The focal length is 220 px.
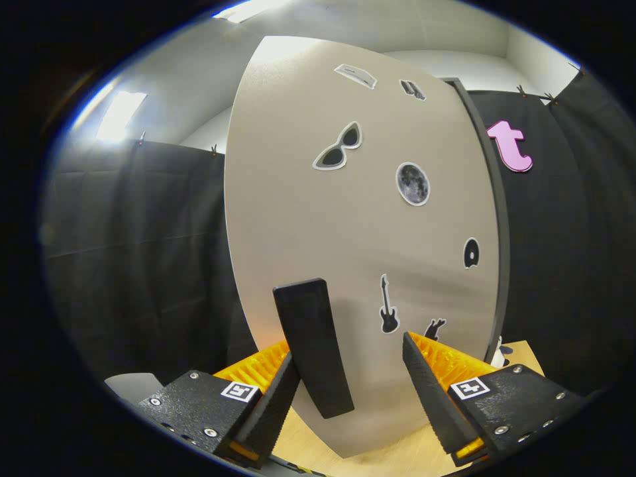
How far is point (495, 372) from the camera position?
1.91 inches

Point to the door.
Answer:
[360,219]

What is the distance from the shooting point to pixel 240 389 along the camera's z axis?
0.063 metres

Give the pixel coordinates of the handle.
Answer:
[315, 348]

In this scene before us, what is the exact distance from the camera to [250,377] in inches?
3.18

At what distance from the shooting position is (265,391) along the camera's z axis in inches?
2.80
